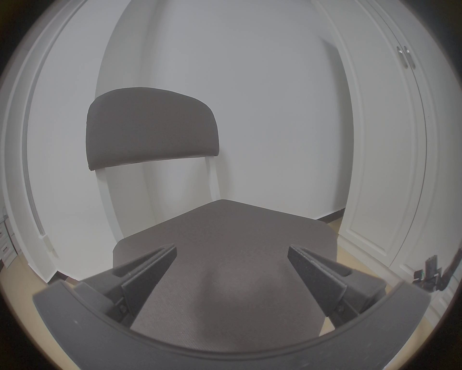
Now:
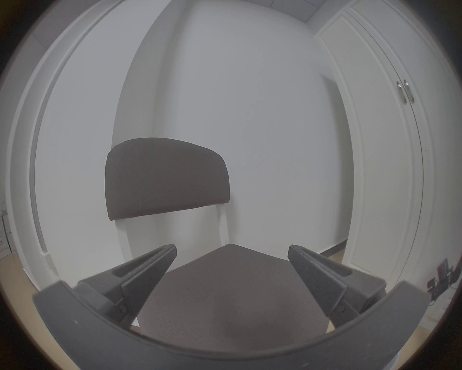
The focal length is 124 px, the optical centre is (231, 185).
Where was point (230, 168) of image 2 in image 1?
[221, 123]
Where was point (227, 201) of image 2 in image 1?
[217, 153]
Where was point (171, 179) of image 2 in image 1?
[152, 124]
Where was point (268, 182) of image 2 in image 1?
[262, 139]
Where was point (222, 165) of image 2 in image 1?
[210, 115]
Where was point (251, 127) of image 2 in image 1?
[243, 82]
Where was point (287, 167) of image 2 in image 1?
[282, 123]
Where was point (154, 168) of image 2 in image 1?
[134, 114]
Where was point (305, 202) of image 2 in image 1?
[302, 163]
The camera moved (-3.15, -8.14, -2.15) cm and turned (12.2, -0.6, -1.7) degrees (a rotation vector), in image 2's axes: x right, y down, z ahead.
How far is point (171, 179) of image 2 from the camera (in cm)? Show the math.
In image 1: (152, 124)
Lens distortion: too large to triangulate
Depth by eye: about 30.6 cm
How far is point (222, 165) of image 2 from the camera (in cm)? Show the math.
In image 1: (210, 115)
Lens distortion: too large to triangulate
Depth by eye: about 45.4 cm
